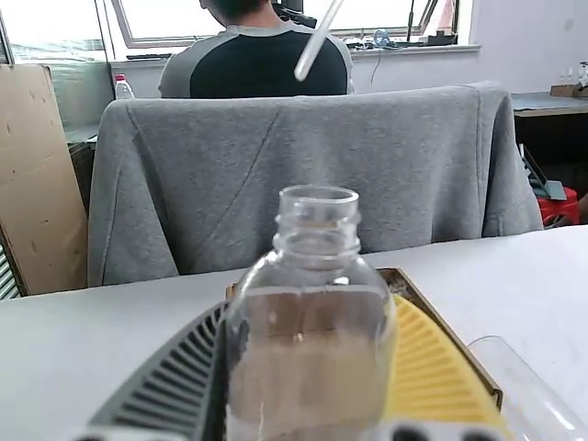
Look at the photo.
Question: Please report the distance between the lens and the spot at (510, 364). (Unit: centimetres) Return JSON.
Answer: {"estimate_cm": 33.8}

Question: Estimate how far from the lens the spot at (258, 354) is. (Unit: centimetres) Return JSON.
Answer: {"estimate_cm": 9.9}

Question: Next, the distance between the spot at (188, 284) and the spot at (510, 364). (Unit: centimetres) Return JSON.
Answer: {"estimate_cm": 32.7}

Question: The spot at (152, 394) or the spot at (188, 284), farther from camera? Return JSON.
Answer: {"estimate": "spot at (188, 284)"}

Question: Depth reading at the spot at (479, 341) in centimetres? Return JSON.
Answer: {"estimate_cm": 36.7}

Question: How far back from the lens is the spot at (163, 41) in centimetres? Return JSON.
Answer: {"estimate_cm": 232.2}

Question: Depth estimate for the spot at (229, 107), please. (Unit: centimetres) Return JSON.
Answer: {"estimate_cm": 43.7}

